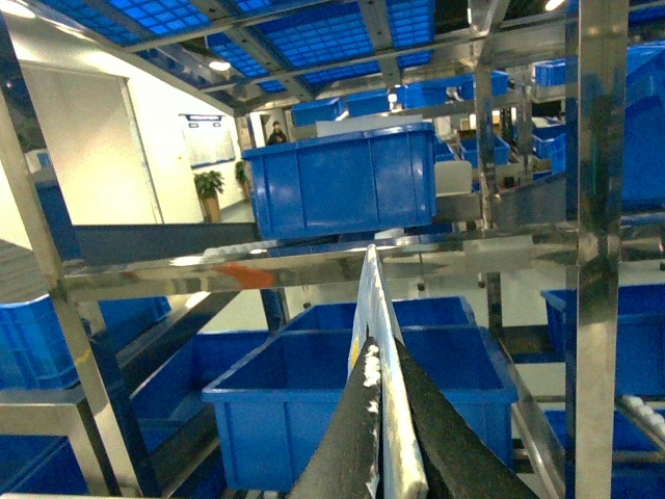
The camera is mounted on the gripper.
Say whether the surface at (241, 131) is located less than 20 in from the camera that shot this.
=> No.
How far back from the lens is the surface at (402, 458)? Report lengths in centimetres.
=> Roughly 6.6 cm.
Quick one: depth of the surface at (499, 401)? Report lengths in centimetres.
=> I'd say 54.9 cm.
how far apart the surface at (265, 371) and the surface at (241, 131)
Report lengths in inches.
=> approx 26.7 in
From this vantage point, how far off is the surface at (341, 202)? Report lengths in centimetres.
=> It's 75.3 cm away.
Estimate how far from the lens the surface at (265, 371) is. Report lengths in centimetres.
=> Close to 86.9 cm.
